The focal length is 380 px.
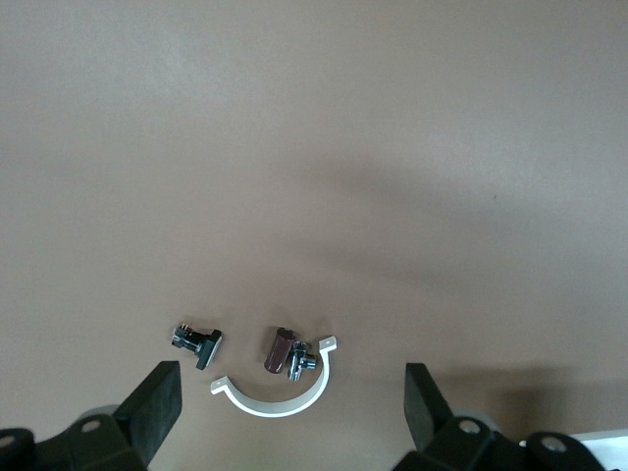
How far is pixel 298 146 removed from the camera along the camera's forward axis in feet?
1.60

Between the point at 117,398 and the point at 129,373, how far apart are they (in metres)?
0.05

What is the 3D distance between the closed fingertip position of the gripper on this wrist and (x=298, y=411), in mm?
490

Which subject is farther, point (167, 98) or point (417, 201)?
point (417, 201)

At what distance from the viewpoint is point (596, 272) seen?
22.89 inches

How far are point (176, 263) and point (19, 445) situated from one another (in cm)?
43.9

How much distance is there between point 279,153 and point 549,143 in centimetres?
36.7

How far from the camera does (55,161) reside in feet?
1.53

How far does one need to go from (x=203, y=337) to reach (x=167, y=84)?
0.34 metres

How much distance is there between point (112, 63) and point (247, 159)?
188 millimetres

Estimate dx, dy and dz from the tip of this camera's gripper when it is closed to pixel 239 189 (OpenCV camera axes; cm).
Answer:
(-9.0, -12.7, 33.3)

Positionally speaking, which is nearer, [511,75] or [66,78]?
[66,78]

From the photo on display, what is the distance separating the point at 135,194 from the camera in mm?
487

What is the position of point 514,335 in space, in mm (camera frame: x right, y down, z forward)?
(315, 152, 602)

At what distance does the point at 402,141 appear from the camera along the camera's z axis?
0.50 m

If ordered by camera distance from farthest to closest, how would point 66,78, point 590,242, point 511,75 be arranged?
point 590,242 → point 511,75 → point 66,78

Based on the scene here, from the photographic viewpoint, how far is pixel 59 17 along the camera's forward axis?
0.42 m

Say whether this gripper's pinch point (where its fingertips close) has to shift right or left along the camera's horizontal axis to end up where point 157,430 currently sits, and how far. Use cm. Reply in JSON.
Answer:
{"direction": "left", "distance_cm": 4.5}

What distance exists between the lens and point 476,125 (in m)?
0.50

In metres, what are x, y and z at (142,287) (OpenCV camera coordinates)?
(-0.241, 0.065, 0.524)

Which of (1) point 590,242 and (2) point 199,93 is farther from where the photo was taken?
(1) point 590,242

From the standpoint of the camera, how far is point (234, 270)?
0.53 metres

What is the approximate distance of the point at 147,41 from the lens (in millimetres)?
437

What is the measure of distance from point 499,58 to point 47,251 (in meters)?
0.64

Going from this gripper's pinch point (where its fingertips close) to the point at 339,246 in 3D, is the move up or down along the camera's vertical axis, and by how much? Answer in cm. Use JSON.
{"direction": "up", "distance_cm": 5.2}

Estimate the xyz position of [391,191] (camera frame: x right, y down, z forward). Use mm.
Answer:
(100, -65, 516)

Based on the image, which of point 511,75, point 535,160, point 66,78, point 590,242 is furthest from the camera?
point 590,242
